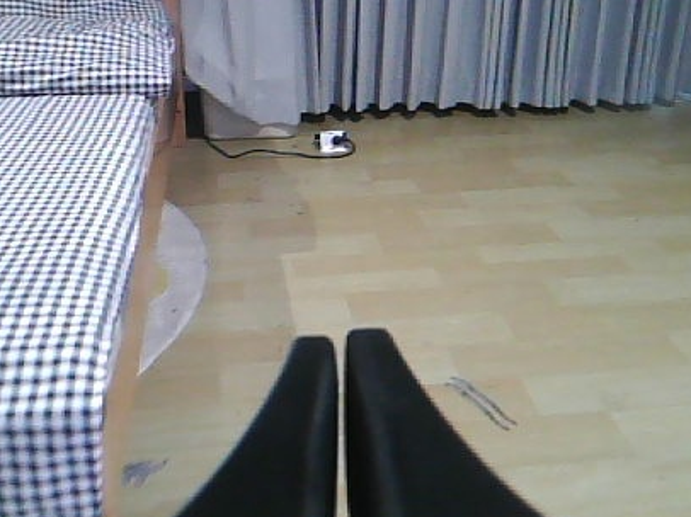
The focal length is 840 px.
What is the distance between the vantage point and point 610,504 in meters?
1.45

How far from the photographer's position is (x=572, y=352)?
6.020 ft

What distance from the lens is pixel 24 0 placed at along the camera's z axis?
2346 millimetres

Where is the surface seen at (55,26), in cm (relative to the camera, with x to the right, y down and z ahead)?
(-71.2, -57.0, 202.3)

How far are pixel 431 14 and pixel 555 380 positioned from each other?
5.779 feet

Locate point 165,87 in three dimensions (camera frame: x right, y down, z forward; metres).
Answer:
(-0.403, -0.384, 1.860)

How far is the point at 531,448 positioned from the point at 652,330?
1.718ft

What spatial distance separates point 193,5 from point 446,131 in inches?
40.06

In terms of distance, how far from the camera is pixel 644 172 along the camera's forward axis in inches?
108.57

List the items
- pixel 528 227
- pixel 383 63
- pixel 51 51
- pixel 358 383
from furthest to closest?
pixel 383 63, pixel 528 227, pixel 51 51, pixel 358 383

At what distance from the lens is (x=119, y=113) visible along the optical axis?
1.71 metres

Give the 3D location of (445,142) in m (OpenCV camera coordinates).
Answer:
(0.357, -0.417, 2.989)

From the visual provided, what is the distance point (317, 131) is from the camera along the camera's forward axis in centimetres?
306.1

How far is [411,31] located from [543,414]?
182.2 centimetres

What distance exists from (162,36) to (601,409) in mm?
1324

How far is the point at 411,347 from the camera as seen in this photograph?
183.9 cm

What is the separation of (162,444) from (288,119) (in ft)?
5.34

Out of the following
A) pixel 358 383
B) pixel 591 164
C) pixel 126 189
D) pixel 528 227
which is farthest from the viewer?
pixel 591 164

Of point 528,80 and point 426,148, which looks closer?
point 426,148

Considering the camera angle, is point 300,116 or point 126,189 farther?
point 300,116

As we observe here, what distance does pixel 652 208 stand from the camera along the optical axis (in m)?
2.51

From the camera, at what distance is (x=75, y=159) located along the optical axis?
4.804ft

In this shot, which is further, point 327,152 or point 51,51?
point 327,152
